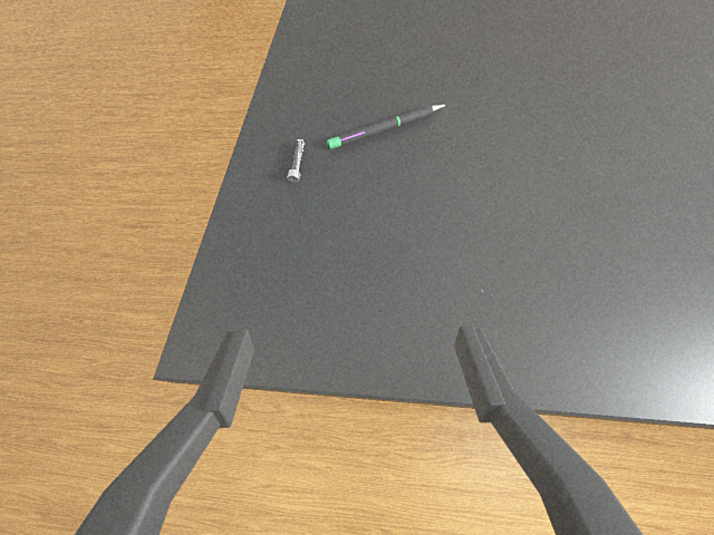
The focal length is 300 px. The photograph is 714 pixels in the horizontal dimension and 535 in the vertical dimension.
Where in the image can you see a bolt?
(296,163)

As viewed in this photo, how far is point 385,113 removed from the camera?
348 millimetres

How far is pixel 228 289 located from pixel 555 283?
0.894 feet

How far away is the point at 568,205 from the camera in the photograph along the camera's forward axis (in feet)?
0.90

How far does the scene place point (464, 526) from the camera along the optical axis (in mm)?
857

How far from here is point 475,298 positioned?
244 mm

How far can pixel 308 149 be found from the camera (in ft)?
1.09

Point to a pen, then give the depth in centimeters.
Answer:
[382,126], 32.7 centimeters

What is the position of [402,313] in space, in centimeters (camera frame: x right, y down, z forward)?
(3.6, 3.7, 24.3)

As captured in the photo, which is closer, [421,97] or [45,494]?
[421,97]

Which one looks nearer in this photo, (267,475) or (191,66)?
(267,475)

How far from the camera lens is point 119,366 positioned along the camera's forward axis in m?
1.14

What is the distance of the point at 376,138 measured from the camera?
33.1cm

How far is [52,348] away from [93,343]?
162 millimetres

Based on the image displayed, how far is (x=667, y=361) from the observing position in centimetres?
21.4

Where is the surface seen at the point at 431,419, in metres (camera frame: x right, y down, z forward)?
(0.240, 0.492, 0.980)

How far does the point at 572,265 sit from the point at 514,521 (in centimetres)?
97.4

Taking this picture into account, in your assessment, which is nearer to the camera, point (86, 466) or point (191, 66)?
point (86, 466)

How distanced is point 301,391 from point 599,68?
1.561 ft
